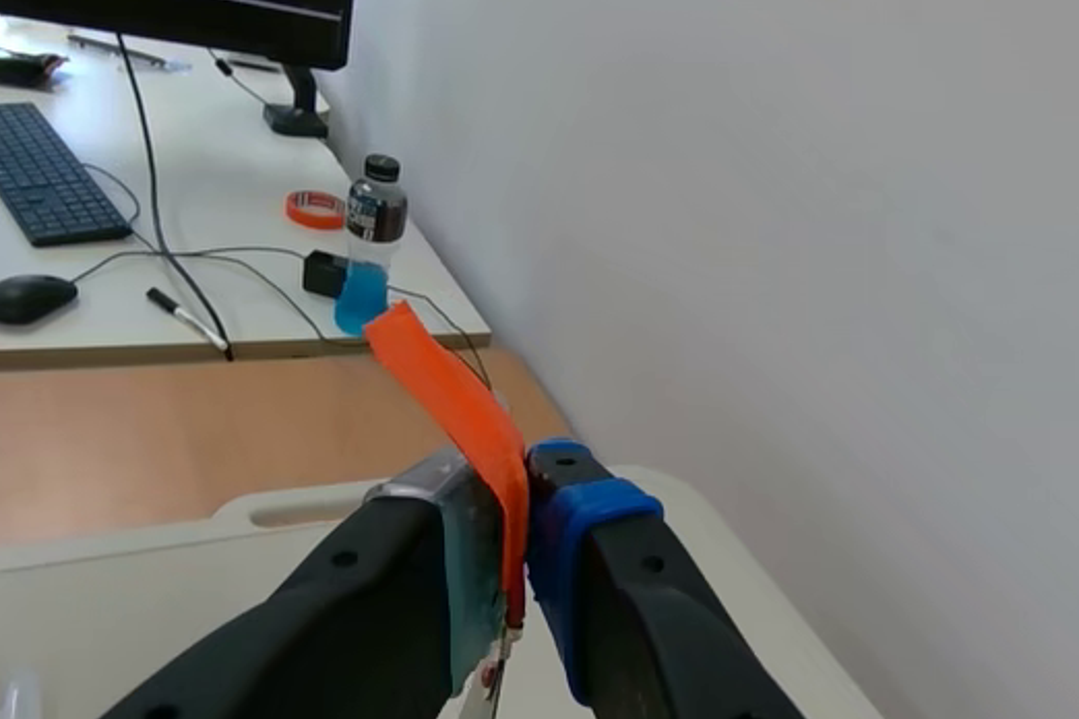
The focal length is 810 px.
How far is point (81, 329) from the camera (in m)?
0.870
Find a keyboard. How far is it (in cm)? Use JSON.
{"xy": [40, 178], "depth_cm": 105.1}
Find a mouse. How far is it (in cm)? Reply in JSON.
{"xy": [17, 300], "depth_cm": 84.7}
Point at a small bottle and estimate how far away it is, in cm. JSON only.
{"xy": [375, 203], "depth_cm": 91.5}
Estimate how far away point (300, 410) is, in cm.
89.0
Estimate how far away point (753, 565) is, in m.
0.578
